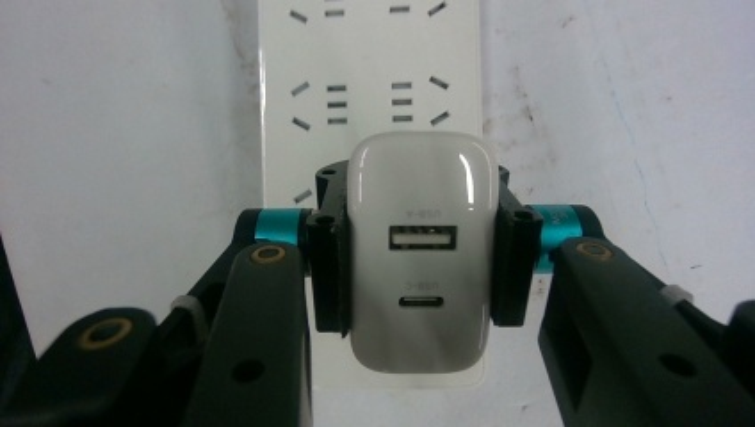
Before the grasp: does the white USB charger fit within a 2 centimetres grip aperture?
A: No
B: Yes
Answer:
A
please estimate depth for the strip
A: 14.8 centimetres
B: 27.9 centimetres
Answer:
A
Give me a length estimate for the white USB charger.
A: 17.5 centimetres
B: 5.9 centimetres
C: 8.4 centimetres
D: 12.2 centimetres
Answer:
B
